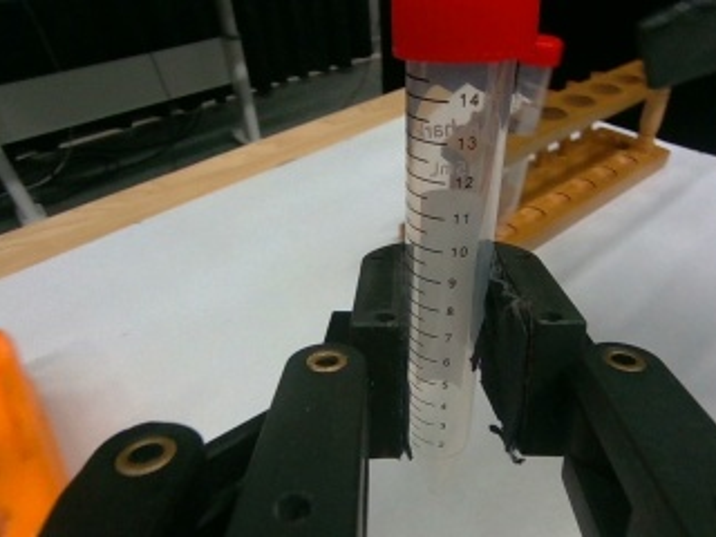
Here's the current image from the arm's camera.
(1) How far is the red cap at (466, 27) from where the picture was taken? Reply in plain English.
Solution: 2.4 in, roughly.
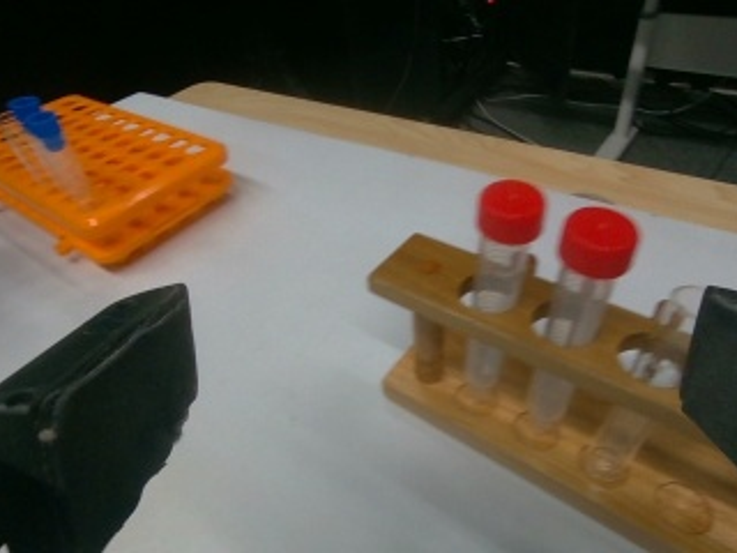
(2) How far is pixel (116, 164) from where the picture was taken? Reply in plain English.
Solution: 15.3 in, roughly.
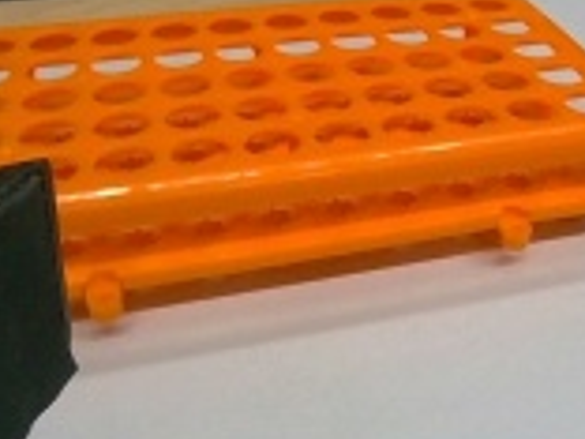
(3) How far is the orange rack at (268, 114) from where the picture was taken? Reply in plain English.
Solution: 11.3 in, roughly.
